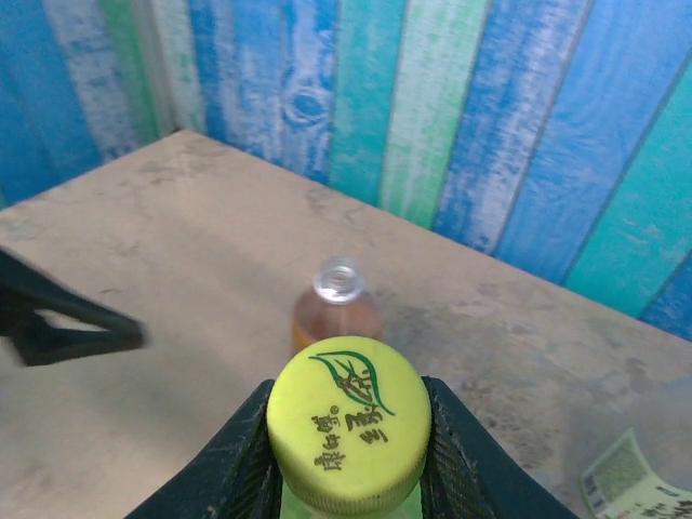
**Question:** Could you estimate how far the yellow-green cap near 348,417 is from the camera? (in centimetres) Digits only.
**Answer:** 7

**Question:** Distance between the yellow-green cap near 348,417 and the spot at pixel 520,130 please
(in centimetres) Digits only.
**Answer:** 49

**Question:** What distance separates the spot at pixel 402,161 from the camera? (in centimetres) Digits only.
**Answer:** 60

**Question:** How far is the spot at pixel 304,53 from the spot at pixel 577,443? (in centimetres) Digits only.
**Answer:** 57

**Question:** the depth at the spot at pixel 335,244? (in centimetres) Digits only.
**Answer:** 58

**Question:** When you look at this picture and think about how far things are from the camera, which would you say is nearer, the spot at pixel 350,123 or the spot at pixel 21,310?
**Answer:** spot at pixel 21,310

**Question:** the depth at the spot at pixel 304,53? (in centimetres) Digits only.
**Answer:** 60

